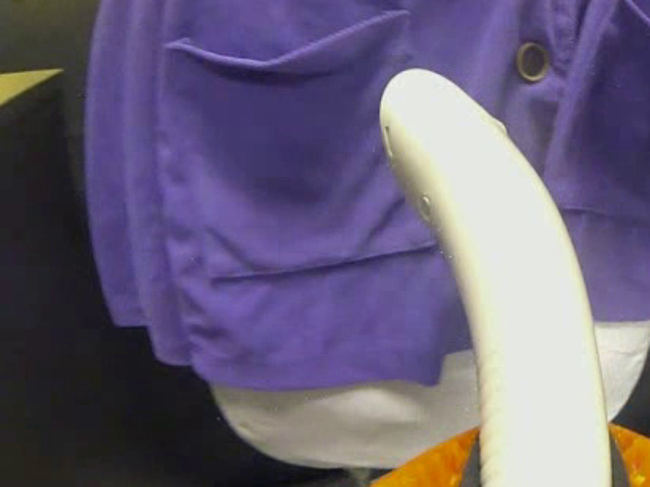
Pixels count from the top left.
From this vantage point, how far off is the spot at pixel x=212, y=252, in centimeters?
Roughly 28.3 centimeters.
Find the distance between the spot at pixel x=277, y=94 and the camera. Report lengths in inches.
That's 9.8 inches.
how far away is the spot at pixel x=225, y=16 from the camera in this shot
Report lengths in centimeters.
Depth: 23.3 centimeters.
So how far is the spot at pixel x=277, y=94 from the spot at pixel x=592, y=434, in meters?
approx 0.218 meters
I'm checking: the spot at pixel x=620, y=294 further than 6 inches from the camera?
yes
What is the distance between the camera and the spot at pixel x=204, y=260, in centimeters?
I'd estimate 28.4 centimeters.
